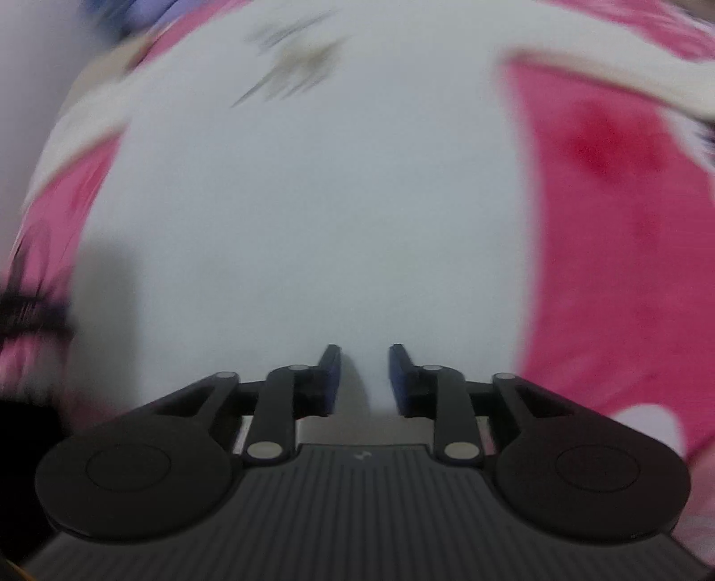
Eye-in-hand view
The scene depth at the spot at pixel (x=455, y=413) is 2.8 inches.
Of the sweater at (x=313, y=215) and the spot at pixel (x=178, y=402), the one nearer the lens is the spot at pixel (x=178, y=402).
The image puts the spot at pixel (x=296, y=336) at a depth of 5.9 inches.
The z-distance from the camera to the spot at pixel (x=385, y=257) is 6.0 inches.
Relative to the camera, the spot at pixel (x=292, y=132) sits at a depth of 7.7 inches.
The camera is separated from the spot at pixel (x=538, y=90) by 6.7 inches.
The straight-line distance between the sweater at (x=313, y=215) and the spot at pixel (x=292, y=132) is 2.9 inches.
From the viewpoint of this photo, the spot at pixel (x=100, y=190) is 9.7 inches away.
